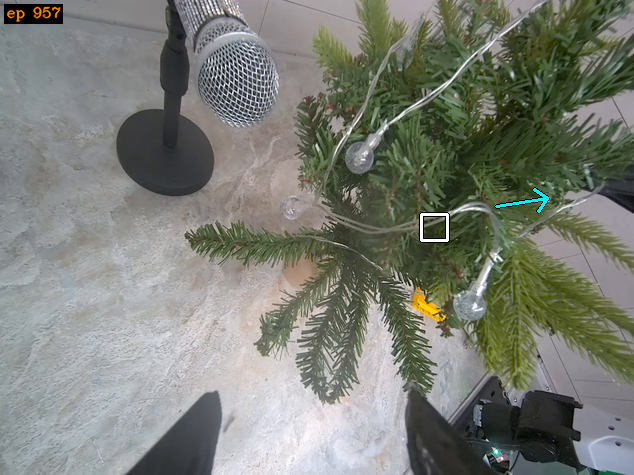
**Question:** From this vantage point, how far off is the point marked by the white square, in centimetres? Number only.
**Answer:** 17.1

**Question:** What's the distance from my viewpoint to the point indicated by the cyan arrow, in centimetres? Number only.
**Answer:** 16.0

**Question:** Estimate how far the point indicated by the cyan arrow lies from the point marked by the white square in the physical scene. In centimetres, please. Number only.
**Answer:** 6.5

